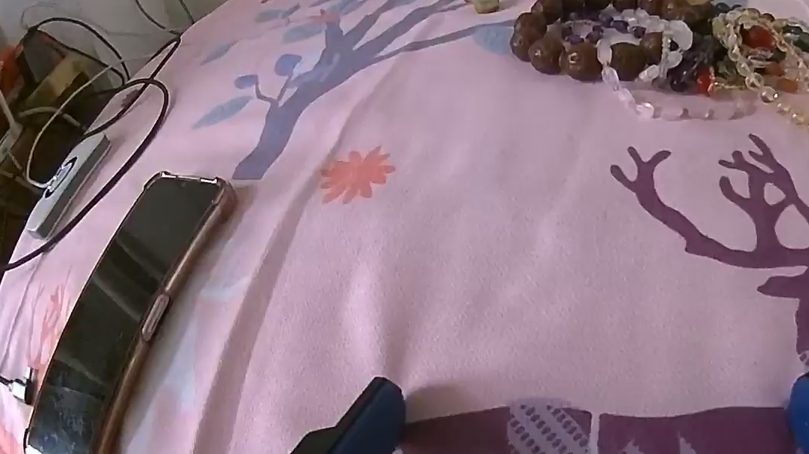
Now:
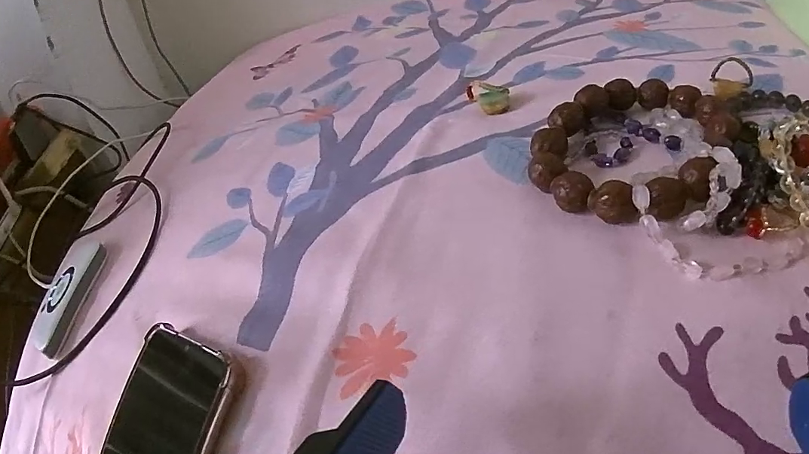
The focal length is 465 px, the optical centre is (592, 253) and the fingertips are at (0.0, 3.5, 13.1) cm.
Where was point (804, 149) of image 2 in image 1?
[754, 36]
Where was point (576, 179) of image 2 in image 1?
[550, 41]
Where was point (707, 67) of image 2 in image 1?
out of view
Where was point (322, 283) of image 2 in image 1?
[318, 127]
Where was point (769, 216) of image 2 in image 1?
[717, 75]
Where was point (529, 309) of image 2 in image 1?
[499, 133]
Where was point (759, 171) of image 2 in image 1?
[710, 44]
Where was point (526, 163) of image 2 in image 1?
[509, 39]
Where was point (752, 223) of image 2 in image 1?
[700, 79]
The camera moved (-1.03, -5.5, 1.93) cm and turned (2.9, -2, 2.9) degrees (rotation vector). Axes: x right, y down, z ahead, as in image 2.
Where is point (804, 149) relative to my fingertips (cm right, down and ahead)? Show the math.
Match in image 1: (754, 36)
Lens distortion: too large to triangulate
Depth by eye ~ 18.1 cm
Right of the camera ~ 9.1 cm
Down from the camera ~ -4.5 cm
Offset = (right, down, depth) - fingertips = (9.1, -4.5, 18.1) - (0.0, 3.5, 13.1) = (9.1, -8.0, 5.0) cm
Between the fingers? no
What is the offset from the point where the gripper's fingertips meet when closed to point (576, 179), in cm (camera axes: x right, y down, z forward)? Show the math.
Match in image 1: (550, 41)
Lens distortion: too large to triangulate
Depth by eye ~ 18.0 cm
Right of the camera = (x - centre x) * depth / focal length = (576 - 592) * 18.0 / 465 = -0.6 cm
Down from the camera = (y - centre y) * depth / focal length = (179 - 253) * 18.0 / 465 = -2.9 cm
Offset = (right, down, depth) - fingertips = (-0.6, -2.9, 18.0) - (0.0, 3.5, 13.1) = (-0.6, -6.4, 4.9) cm
Between the fingers? no
